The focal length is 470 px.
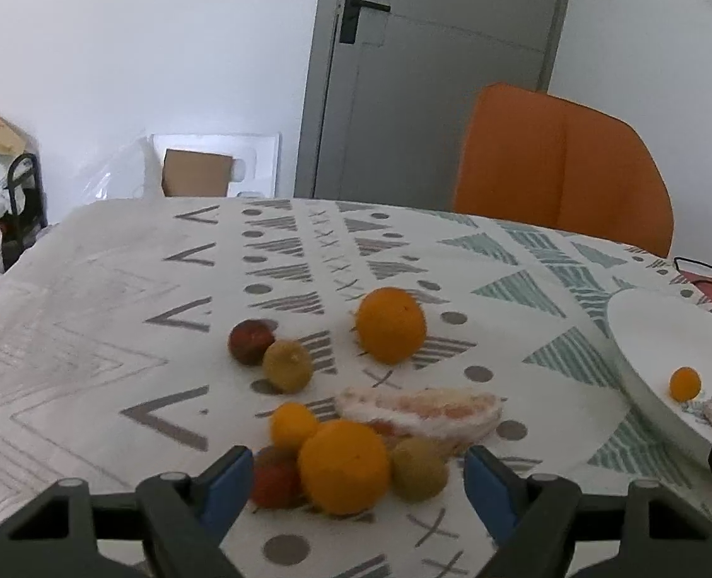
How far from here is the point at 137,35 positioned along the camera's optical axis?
1321 millimetres

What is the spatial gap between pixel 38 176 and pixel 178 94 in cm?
63.9

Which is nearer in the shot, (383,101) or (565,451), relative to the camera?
(565,451)

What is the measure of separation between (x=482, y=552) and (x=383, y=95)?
160.8 cm

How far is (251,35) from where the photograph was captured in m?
1.402

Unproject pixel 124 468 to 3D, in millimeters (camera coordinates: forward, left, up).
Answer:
(179, 103, -77)

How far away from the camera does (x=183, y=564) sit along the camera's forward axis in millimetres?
61

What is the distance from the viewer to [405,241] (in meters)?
0.424

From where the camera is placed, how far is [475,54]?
4.997 ft

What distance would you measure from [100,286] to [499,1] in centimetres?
169.1

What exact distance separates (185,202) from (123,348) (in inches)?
9.60

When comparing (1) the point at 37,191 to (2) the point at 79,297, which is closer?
(2) the point at 79,297

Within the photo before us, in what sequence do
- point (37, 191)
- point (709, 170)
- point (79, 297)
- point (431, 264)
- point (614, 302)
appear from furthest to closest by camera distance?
point (37, 191), point (709, 170), point (431, 264), point (614, 302), point (79, 297)

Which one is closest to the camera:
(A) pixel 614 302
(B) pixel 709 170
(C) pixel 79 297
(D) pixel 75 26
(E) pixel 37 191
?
(C) pixel 79 297

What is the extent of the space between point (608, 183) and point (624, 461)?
0.720 metres

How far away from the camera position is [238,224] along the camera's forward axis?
1.355ft

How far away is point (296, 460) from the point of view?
0.599ft

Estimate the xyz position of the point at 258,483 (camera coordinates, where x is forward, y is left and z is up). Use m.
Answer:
(0.171, 0.039, -0.076)

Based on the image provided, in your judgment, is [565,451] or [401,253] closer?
[565,451]

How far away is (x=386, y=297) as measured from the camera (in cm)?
27.0

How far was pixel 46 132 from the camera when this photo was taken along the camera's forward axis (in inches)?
55.42

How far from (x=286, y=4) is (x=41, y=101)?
94.6 cm

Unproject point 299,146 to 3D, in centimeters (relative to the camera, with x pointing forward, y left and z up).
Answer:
(162.1, 19.9, 51.3)
